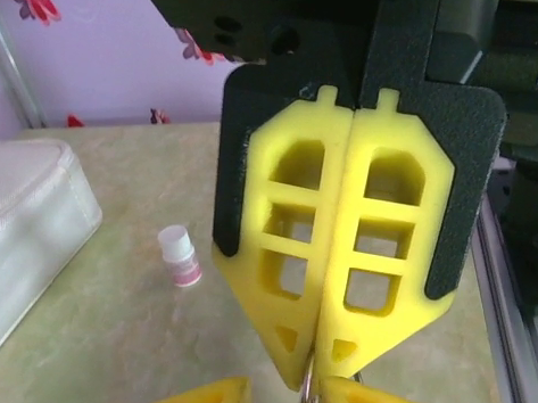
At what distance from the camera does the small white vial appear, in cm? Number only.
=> 38.3
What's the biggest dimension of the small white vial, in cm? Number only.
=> 5.7
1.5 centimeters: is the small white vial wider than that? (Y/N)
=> Y
